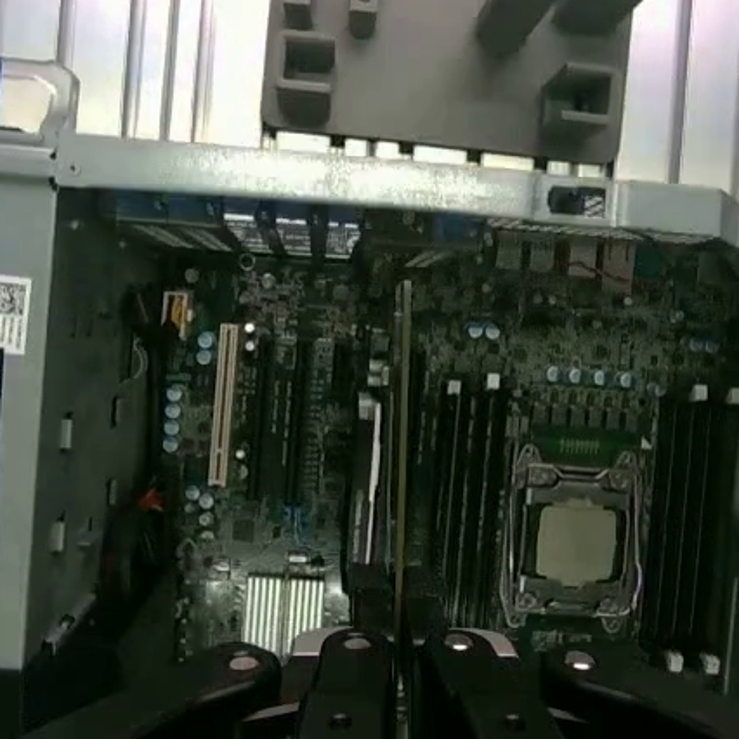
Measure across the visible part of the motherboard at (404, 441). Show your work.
Actual size ≈ 27.7 cm
Opposite edges: (162, 445), (663, 438)
Size in pixels = √((663 - 162)² + (445 - 438)²) = 501 px
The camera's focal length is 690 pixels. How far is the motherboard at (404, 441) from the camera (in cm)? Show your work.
Distance = focal length × actual size / size in pixels = 690 × 27.7 / 501 = 38.1 cm
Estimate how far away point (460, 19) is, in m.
0.390
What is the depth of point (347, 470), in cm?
37.7
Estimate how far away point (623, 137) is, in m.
0.401
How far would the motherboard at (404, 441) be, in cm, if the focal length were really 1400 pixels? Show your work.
Distance = focal length × actual size / size in pixels = 1400 × 27.7 / 501 = 77.4 cm
